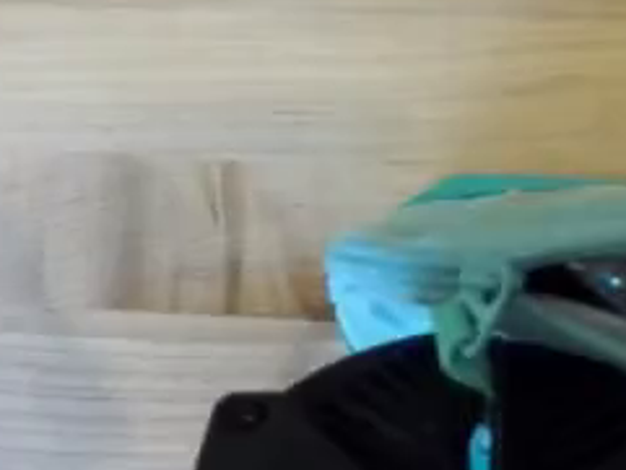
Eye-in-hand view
Input: how far the surface at (448,175) from the surface at (118,48)
Use millimeters. Answer in a sentence.
Output: The real-world distance between the surface at (448,175) and the surface at (118,48) is approximately 108 millimeters.
Input: Tell me the distance from the viewpoint to the surface at (544,286). Use millimeters. Answer in a sentence.
Output: In this image, the depth of the surface at (544,286) is roughly 183 millimeters.
Input: what is distance of the surface at (323,58) to the camera
Use millimeters. Answer in a sentence.
Output: In camera coordinates, the surface at (323,58) has a depth of 285 millimeters.
Input: Estimate how far from the lens the surface at (118,48) is. Use millimeters. Answer in a sentence.
Output: From where the picture was taken, the surface at (118,48) is about 302 millimeters away.
